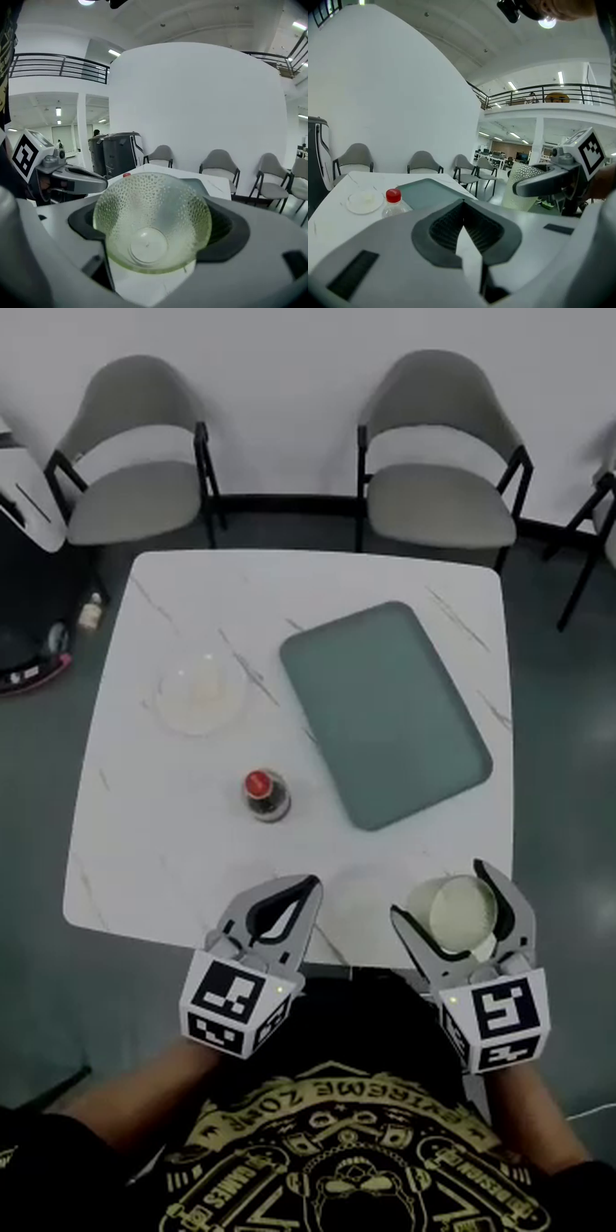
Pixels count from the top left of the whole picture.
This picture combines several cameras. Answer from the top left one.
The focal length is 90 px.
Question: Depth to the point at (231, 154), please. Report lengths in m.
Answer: 1.05 meters

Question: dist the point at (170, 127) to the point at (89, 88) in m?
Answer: 2.68 meters

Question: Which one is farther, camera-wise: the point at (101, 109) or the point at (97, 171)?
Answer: The point at (101, 109)

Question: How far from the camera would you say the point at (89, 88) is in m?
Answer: 1.97 meters

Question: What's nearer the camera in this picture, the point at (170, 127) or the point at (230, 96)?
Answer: The point at (230, 96)

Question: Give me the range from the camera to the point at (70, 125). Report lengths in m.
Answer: 4.96 meters

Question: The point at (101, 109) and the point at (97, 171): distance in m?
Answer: 3.47 meters

